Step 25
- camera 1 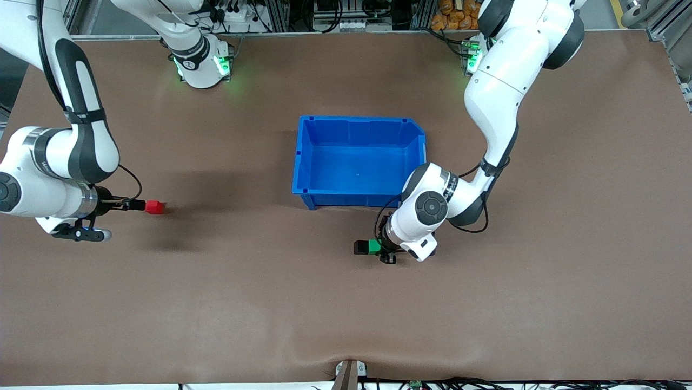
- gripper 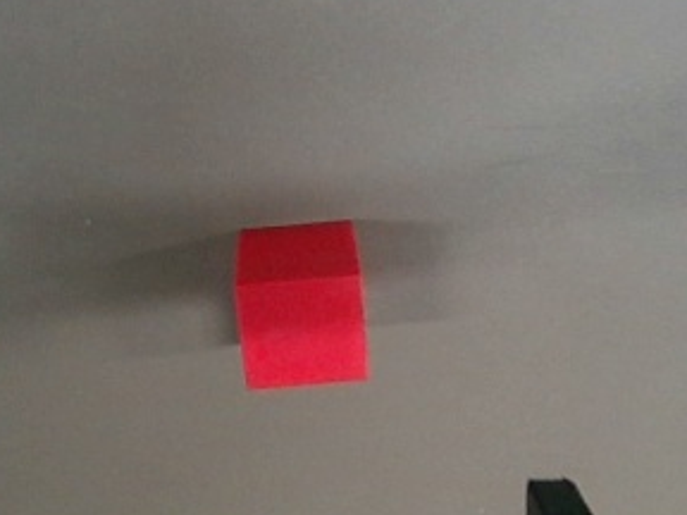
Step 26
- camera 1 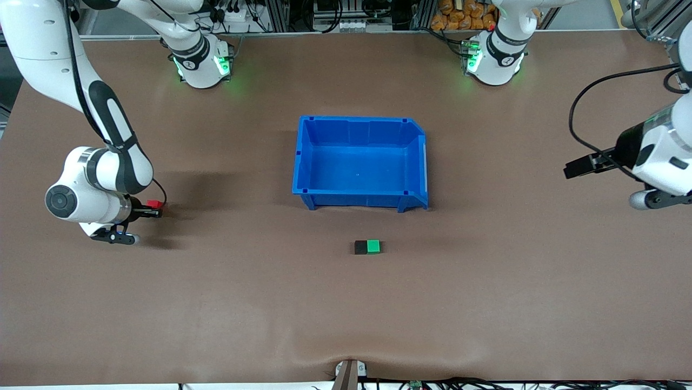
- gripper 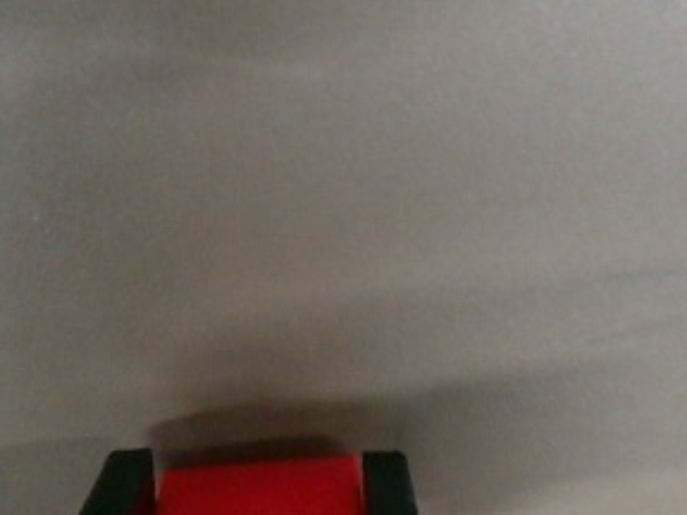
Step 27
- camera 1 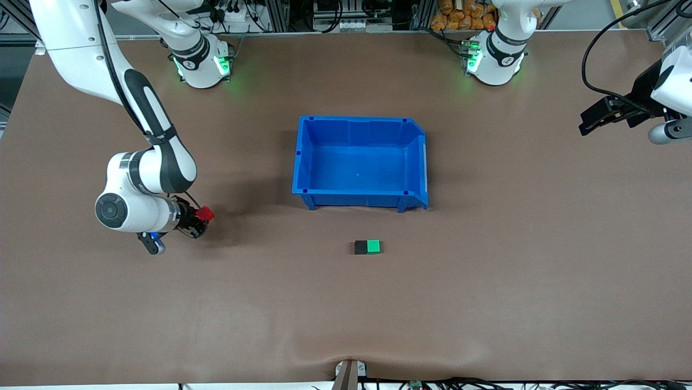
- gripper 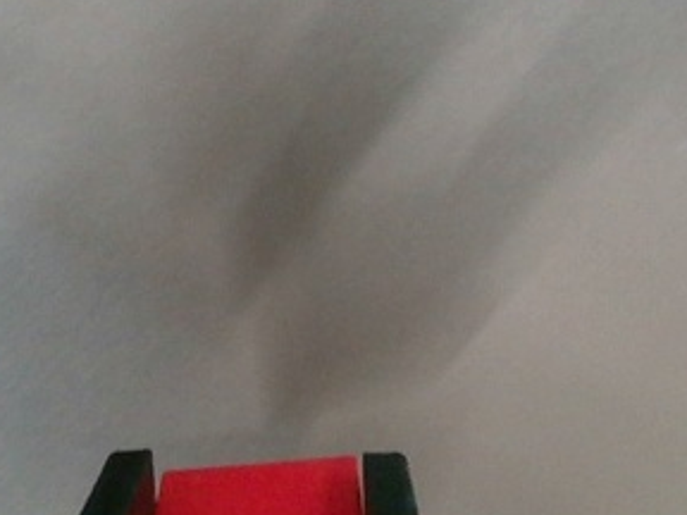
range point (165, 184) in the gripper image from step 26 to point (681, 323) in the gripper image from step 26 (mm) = 89
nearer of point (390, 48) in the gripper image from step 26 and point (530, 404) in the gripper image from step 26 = point (390, 48) in the gripper image from step 26
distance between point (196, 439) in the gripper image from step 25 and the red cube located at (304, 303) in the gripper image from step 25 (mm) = 86
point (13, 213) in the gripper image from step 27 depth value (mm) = 182
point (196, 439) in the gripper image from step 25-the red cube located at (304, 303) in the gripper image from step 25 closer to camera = red cube located at (304, 303) in the gripper image from step 25
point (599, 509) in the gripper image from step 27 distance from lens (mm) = 238
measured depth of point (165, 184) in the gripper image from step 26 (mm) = 142
